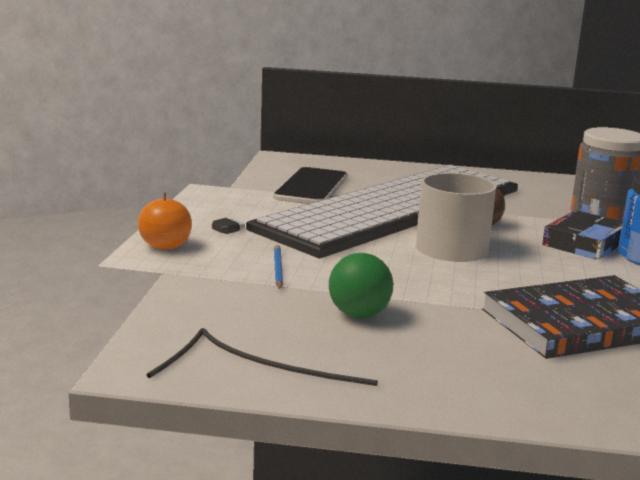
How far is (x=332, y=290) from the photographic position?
91.0cm

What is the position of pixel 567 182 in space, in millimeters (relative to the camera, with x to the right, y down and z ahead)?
(392, -91, 1437)

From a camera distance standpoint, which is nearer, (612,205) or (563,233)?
(563,233)

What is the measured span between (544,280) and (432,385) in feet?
0.99

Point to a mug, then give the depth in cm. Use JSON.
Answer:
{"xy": [455, 217], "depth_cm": 107.1}

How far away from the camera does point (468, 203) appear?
1065 mm

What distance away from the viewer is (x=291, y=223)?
1.14 m

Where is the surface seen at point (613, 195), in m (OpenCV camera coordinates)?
(0.395, -0.060, 1.219)

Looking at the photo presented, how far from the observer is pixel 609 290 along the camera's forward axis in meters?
0.97

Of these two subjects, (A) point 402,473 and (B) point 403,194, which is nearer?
(B) point 403,194

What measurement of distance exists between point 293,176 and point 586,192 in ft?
1.40

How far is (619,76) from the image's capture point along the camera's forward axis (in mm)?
3872

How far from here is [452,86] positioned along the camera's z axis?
1.52 meters

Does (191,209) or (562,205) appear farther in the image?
(562,205)

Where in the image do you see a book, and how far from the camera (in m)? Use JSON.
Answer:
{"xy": [569, 315], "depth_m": 0.908}

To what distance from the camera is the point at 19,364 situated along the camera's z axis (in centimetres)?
240.1

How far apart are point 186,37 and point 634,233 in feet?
8.86

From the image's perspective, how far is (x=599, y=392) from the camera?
80.6 cm

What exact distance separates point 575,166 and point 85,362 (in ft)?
4.77
